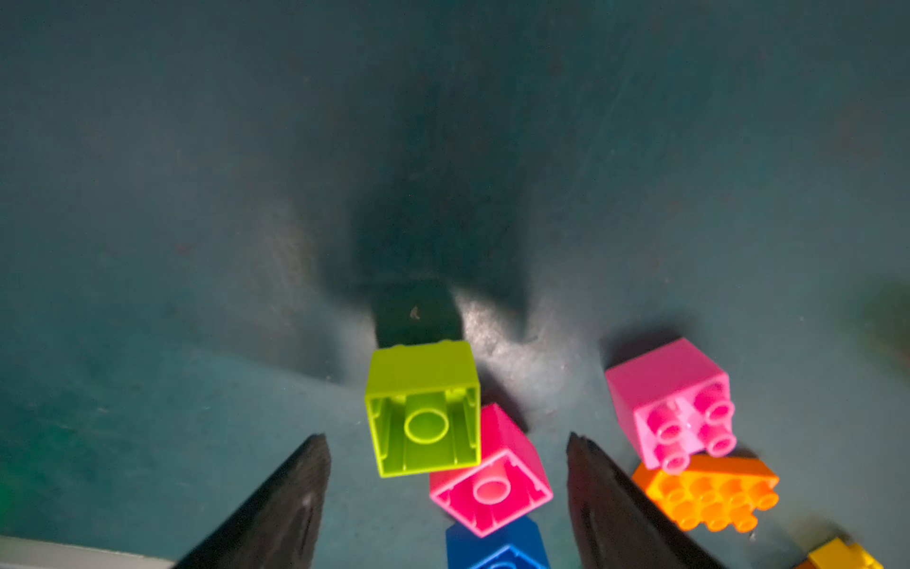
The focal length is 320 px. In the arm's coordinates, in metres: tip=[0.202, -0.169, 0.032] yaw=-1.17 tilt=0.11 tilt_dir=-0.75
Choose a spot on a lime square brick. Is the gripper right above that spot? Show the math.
Lime square brick: at (423, 408)
Spot straight below the gripper: (450, 455)
Error right in the image ≈ -0.007 m
Error up in the image ≈ 0.017 m
Image right, in the arm's axes = (cos(yaw), sin(yaw)) = (cos(-1.17), sin(-1.17)) = (0.390, -0.921)
Image up, in the arm's axes = (-sin(yaw), cos(yaw)) = (0.921, 0.390)
Move = error right × image right + error up × image up = -0.007 × (0.390, -0.921) + 0.017 × (0.921, 0.390) = (0.013, 0.013) m
New position = tip + move = (0.202, -0.169) + (0.013, 0.013) = (0.215, -0.156) m
Distance to move = √(0.013² + 0.013²) = 0.018 m
Lined up (within 0.02 m)? 0.018 < 0.02, so yes
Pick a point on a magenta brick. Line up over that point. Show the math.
Magenta brick: at (493, 482)
Spot straight below the gripper: (450, 455)
Error right in the image ≈ 0.015 m
Error up in the image ≈ -0.023 m
Image right, in the arm's axes = (cos(yaw), sin(yaw)) = (cos(-1.17), sin(-1.17)) = (0.390, -0.921)
Image up, in the arm's axes = (-sin(yaw), cos(yaw)) = (0.921, 0.390)
Move = error right × image right + error up × image up = 0.015 × (0.390, -0.921) + (-0.023) × (0.921, 0.390) = (-0.015, -0.023) m
New position = tip + move = (0.202, -0.169) + (-0.015, -0.023) = (0.187, -0.192) m
Distance to move = √((-0.015)² + (-0.023)²) = 0.027 m
Lined up before moving (within 0.02 m)? 0.027 ≥ 0.02, so no
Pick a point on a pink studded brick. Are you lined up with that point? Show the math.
Pink studded brick: at (674, 394)
Spot straight below the gripper: (450, 455)
Error right in the image ≈ 0.073 m
Error up in the image ≈ 0.010 m
Image right, in the arm's axes = (cos(yaw), sin(yaw)) = (cos(-1.17), sin(-1.17)) = (0.390, -0.921)
Image up, in the arm's axes = (-sin(yaw), cos(yaw)) = (0.921, 0.390)
Move = error right × image right + error up × image up = 0.073 × (0.390, -0.921) + 0.010 × (0.921, 0.390) = (0.038, -0.063) m
New position = tip + move = (0.202, -0.169) + (0.038, -0.063) = (0.240, -0.232) m
Distance to move = √(0.038² + (-0.063)²) = 0.074 m
Lined up (within 0.02 m)? 0.074 ≥ 0.02, so no
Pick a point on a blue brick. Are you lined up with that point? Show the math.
Blue brick: at (497, 546)
Spot straight below the gripper: (450, 455)
Error right in the image ≈ 0.018 m
Error up in the image ≈ -0.052 m
Image right, in the arm's axes = (cos(yaw), sin(yaw)) = (cos(-1.17), sin(-1.17)) = (0.390, -0.921)
Image up, in the arm's axes = (-sin(yaw), cos(yaw)) = (0.921, 0.390)
Move = error right × image right + error up × image up = 0.018 × (0.390, -0.921) + (-0.052) × (0.921, 0.390) = (-0.041, -0.037) m
New position = tip + move = (0.202, -0.169) + (-0.041, -0.037) = (0.161, -0.206) m
Distance to move = √((-0.041)² + (-0.037)²) = 0.055 m
Lined up (within 0.02 m)? 0.055 ≥ 0.02, so no
